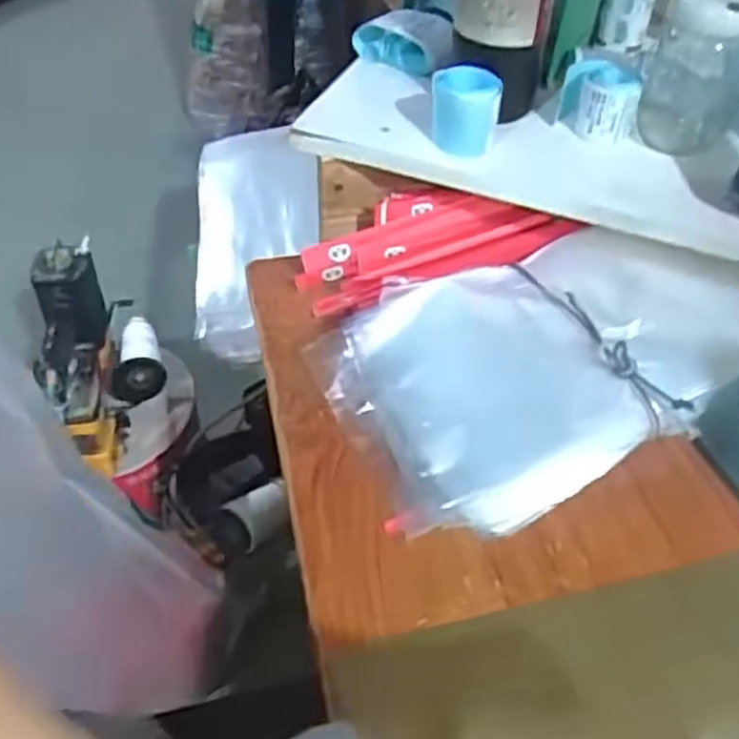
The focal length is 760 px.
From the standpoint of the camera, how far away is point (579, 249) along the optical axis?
63.1 centimetres

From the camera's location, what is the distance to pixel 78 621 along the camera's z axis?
80.0 centimetres

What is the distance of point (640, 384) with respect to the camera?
1.830ft

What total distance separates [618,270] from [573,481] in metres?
0.195

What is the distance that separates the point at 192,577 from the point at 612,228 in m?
0.559

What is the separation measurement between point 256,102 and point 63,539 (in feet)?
4.092

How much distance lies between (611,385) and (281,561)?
2.156ft

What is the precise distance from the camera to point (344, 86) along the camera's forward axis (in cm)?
74.2

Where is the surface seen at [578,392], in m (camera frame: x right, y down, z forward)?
(0.154, 0.017, 0.556)

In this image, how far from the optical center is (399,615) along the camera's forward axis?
490 millimetres

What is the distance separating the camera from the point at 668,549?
1.848 ft

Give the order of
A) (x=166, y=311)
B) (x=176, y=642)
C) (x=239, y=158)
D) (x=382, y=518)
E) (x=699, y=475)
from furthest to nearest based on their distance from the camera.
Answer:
(x=166, y=311)
(x=239, y=158)
(x=176, y=642)
(x=699, y=475)
(x=382, y=518)

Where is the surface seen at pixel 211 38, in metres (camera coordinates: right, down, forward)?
(-0.353, -0.737, 1.673)

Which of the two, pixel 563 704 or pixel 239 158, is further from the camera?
pixel 239 158

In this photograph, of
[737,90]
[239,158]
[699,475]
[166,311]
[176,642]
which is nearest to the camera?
[699,475]

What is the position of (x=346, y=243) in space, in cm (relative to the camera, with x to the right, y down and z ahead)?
(-2.0, -11.2, 67.4)

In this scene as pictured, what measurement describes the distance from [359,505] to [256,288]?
25.4cm

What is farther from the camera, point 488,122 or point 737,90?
point 737,90

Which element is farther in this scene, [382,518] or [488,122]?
[488,122]

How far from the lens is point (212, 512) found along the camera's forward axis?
1005mm

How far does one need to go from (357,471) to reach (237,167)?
730mm

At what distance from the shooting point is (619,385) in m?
0.559

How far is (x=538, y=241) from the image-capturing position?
0.663 m
